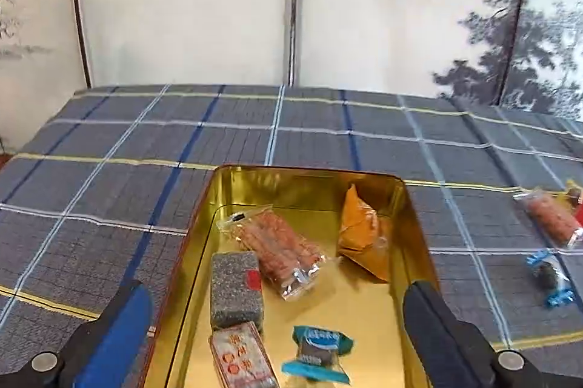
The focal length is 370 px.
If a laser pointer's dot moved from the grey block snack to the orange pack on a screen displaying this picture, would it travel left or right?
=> Right
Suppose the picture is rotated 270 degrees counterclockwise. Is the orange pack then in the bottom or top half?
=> Bottom
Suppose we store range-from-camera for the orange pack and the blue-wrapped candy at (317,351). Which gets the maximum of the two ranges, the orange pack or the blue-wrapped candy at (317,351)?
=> The orange pack
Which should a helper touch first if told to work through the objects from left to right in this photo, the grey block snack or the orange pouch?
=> The grey block snack
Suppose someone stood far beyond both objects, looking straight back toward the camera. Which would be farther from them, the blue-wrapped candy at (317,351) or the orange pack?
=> The blue-wrapped candy
